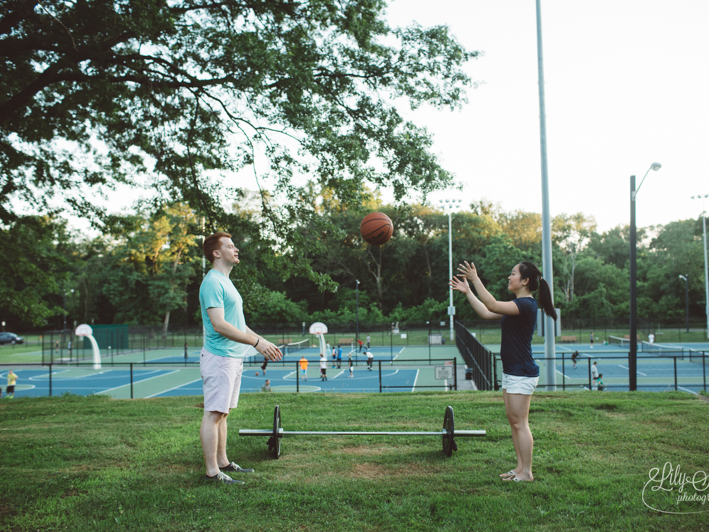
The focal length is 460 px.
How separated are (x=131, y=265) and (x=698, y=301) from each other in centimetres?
6722

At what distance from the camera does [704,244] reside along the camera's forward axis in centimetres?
4520

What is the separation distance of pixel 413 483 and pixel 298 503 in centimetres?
100

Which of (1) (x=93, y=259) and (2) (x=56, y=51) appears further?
(1) (x=93, y=259)

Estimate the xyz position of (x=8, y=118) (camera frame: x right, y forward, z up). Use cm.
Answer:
(-698, 945, 298)

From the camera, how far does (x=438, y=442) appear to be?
211 inches

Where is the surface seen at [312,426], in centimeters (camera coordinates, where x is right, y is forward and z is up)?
(-57, 632, -219)

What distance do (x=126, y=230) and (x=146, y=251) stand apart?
46715 millimetres

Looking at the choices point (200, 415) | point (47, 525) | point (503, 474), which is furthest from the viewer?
point (200, 415)

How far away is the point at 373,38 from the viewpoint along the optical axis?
36.0 feet

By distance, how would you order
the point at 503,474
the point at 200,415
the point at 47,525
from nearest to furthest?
the point at 47,525
the point at 503,474
the point at 200,415

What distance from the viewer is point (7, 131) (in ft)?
34.4

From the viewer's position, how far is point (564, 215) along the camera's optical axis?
2487 inches

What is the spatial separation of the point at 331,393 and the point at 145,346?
37.9 meters

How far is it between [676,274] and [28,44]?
62362mm

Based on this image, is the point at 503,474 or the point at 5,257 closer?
the point at 503,474

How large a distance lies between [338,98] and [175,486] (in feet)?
31.9

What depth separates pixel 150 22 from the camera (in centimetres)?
848

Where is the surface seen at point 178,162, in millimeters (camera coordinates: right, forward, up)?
(-4383, 11565, 2588)

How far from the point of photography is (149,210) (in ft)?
41.6

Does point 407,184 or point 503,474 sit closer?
point 503,474

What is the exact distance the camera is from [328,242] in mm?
54217

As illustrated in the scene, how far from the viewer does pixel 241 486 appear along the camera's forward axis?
393 centimetres
